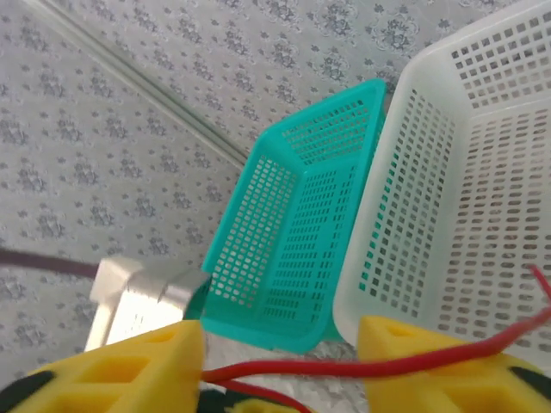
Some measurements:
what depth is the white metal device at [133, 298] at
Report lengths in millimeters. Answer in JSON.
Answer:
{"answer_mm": 116}
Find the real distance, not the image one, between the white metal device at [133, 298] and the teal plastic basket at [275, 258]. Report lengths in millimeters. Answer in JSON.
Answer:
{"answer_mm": 444}
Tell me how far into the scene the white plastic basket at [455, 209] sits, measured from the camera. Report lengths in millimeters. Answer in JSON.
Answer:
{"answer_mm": 368}
